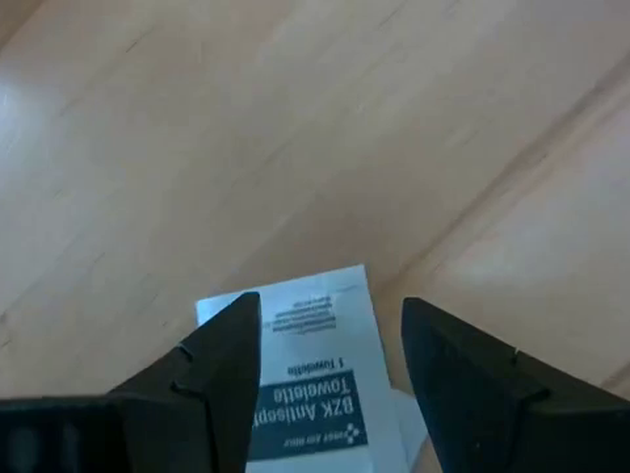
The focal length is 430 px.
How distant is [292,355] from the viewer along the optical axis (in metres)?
0.121

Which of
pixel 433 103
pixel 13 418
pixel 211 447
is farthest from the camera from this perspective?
pixel 433 103

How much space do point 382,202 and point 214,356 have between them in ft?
0.218

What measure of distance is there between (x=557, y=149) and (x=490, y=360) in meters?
0.068

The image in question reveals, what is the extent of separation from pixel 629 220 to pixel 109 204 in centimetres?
14.6

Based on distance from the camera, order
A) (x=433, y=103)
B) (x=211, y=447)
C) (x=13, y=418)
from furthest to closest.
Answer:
(x=433, y=103) → (x=211, y=447) → (x=13, y=418)

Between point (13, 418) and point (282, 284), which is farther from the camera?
point (282, 284)

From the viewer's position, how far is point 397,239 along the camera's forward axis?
118 mm

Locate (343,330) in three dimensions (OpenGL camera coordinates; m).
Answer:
(0.008, -0.026, -0.119)

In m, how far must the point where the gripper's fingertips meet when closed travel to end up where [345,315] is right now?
0.010

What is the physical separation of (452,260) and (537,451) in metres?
0.063

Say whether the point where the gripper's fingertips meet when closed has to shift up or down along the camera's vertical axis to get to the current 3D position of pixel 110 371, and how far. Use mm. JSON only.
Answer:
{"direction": "down", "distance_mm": 22}

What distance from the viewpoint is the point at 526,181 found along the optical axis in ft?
0.373

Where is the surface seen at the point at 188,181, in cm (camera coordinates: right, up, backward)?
(-3.8, 1.6, -12.7)

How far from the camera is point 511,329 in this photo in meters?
0.113

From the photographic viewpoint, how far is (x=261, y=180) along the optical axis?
4.88 inches

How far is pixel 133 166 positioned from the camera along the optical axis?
130 mm

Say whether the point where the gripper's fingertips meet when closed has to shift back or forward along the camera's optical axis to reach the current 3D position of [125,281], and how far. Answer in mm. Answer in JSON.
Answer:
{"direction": "forward", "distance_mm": 20}

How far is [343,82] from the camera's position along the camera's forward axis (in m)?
0.121

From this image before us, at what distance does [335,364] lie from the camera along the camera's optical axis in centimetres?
11.8

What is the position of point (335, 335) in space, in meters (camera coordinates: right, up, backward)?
(0.006, -0.028, -0.119)

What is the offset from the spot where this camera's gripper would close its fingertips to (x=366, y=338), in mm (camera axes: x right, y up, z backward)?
(9, -8, -8)

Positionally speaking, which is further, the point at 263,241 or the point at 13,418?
the point at 263,241

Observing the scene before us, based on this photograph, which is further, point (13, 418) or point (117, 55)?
point (117, 55)

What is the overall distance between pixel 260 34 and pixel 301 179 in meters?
0.045

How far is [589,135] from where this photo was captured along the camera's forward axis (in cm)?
11.2
